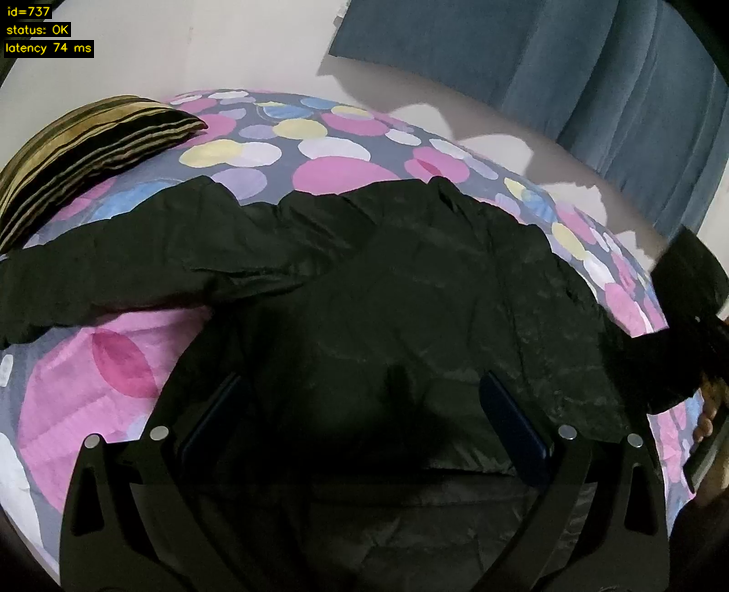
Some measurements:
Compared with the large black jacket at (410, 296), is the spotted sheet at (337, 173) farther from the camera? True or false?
True
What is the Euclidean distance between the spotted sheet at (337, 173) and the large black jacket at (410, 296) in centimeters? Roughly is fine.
roughly 24 cm
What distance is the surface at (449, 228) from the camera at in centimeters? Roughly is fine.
Maybe 32 cm.
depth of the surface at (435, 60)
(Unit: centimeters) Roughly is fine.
Roughly 48 cm from the viewpoint.
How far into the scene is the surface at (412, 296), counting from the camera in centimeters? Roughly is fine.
That's 23 cm.
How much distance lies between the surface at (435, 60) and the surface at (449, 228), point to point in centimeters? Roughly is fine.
Somewhere around 51 cm.
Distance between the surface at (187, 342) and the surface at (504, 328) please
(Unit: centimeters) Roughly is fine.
I get 27 cm.
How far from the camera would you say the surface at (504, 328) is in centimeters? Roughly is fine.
24 cm from the camera.
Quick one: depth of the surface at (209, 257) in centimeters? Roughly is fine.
I'd say 17 cm.
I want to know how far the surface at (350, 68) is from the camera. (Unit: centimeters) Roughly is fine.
60 cm or so.
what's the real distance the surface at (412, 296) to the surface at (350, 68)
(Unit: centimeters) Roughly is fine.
About 75 cm apart.
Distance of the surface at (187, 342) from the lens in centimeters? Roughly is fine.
Looks like 17 cm.
